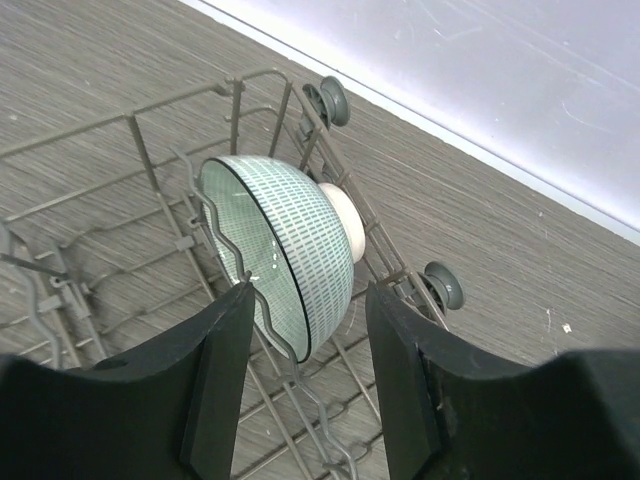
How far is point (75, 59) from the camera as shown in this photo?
287mm

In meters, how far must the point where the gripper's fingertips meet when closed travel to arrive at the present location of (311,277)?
0.010

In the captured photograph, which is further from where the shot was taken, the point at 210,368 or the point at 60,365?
the point at 60,365

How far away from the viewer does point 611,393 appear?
32 mm

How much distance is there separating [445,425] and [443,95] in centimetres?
32.4

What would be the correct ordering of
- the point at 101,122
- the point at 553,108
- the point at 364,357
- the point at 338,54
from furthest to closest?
1. the point at 338,54
2. the point at 553,108
3. the point at 364,357
4. the point at 101,122

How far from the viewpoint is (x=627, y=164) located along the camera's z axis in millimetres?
319

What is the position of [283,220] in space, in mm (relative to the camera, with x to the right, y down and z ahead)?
(-12, -10, 156)

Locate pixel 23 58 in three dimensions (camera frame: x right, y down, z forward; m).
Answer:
(-0.209, -0.133, 0.279)

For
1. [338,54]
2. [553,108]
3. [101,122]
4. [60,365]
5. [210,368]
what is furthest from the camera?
[338,54]

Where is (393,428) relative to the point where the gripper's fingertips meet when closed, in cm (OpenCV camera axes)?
(2.2, 2.8, -5.2)

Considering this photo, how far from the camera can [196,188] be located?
21.0 centimetres

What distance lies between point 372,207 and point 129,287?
16.2cm

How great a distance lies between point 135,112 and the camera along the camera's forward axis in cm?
18.5

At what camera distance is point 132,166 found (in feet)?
0.891

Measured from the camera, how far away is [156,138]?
0.282 metres

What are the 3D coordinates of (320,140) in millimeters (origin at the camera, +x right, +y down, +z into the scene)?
(3, -56, 213)

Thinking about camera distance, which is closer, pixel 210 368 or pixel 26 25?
pixel 210 368

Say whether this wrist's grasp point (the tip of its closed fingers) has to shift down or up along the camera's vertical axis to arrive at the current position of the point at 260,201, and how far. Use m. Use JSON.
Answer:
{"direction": "up", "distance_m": 0.035}

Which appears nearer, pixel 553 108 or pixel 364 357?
pixel 364 357

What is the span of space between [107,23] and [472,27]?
0.897 ft

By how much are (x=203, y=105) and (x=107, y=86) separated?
6.9 centimetres

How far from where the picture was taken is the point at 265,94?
31.2cm

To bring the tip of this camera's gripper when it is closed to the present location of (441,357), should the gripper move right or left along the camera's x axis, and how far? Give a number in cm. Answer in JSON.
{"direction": "right", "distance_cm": 2.7}

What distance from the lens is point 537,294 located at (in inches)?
12.22

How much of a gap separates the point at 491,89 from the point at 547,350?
0.208m

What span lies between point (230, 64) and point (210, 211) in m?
0.164
